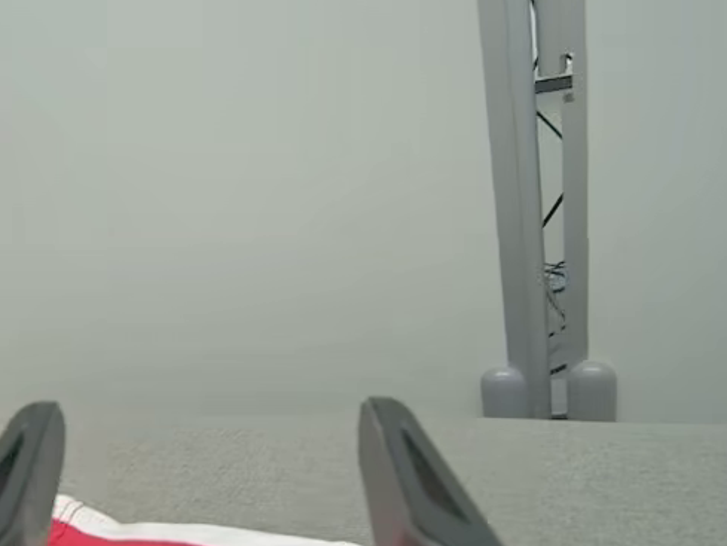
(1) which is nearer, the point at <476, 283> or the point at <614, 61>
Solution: the point at <614, 61>
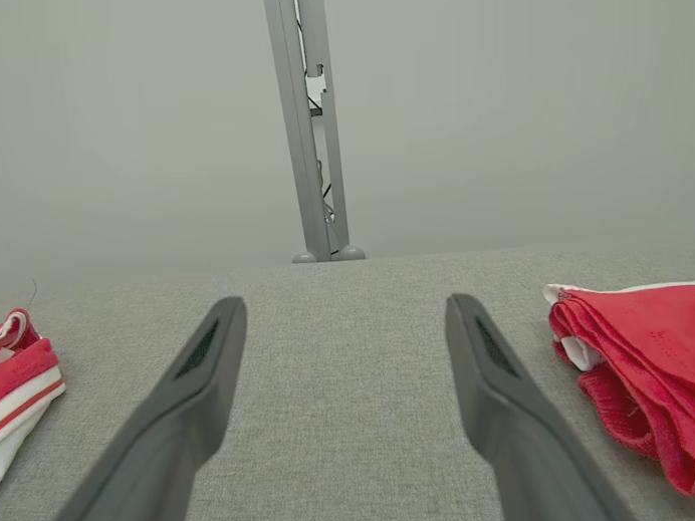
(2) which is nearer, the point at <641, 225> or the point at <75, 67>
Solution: the point at <75, 67>
